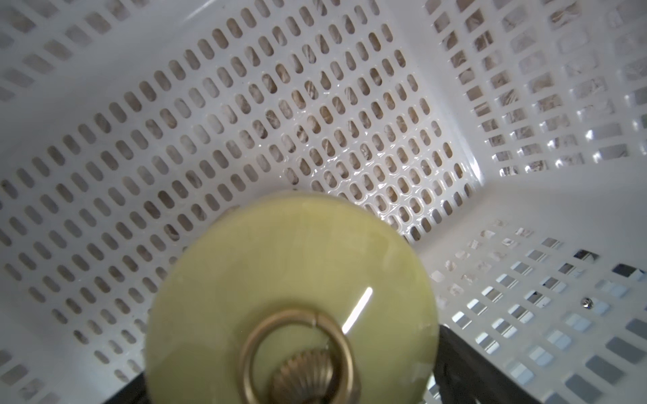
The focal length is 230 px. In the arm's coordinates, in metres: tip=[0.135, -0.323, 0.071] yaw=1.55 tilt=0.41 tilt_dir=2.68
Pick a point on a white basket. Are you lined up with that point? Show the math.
White basket: pixel (509, 85)
Where the gripper would land: (304, 283)
Gap right in the image ~ 0.106 m
Gap up in the image ~ 0.110 m
Image right, in the arm's axes = (cos(yaw), sin(yaw)) = (cos(1.55), sin(1.55)) = (0.021, 1.000)
Image up, in the arm's axes = (-sin(yaw), cos(yaw)) = (-1.000, 0.021)
Move = gap right * image right + gap up * image up = 0.106 * (0.021, 1.000) + 0.110 * (-1.000, 0.021) = (-0.108, 0.108) m
Goal = tip + move = (0.135, -0.323) + (-0.108, 0.108) = (0.027, -0.215) m
Length of the move = sqrt((-0.108)**2 + 0.108**2) = 0.153 m
Lined up (within 0.02 m)? 0.153 >= 0.02, so no
